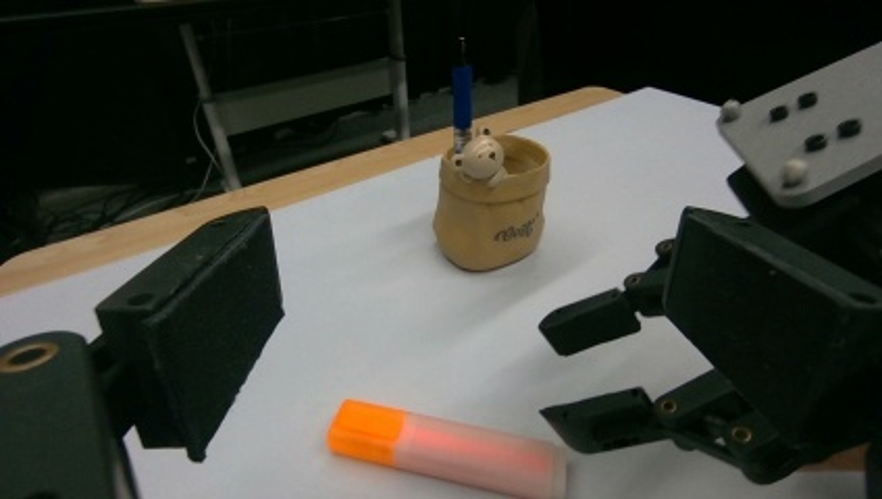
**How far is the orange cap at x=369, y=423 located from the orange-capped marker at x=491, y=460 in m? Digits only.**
0.062

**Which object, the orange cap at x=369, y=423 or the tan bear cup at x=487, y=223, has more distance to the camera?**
tan bear cup

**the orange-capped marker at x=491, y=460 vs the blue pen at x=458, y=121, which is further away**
blue pen

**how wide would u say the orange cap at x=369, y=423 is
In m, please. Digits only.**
0.032

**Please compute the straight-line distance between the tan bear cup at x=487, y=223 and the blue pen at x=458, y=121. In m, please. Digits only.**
0.071

